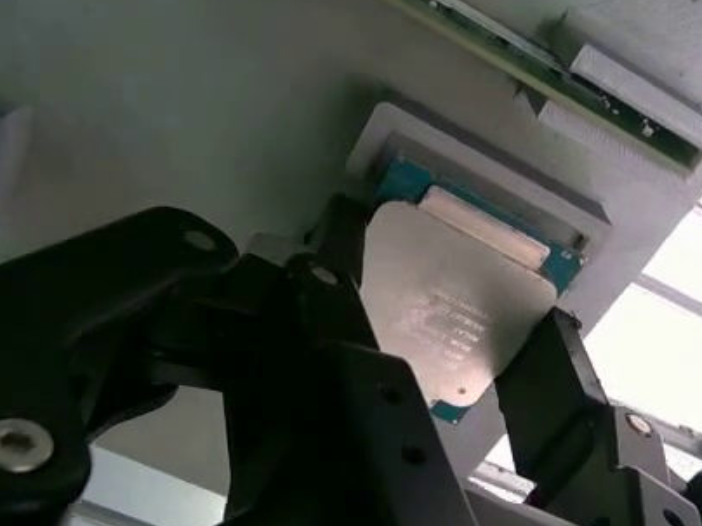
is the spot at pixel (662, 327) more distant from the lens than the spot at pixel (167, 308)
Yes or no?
Yes
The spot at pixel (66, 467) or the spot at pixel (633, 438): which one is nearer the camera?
The spot at pixel (66, 467)
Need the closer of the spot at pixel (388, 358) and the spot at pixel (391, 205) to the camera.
The spot at pixel (388, 358)
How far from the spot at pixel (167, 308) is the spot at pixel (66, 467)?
Around 40 millimeters
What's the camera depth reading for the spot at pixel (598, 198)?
Around 154 millimeters
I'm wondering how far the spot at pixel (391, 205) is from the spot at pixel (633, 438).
Around 61 millimeters
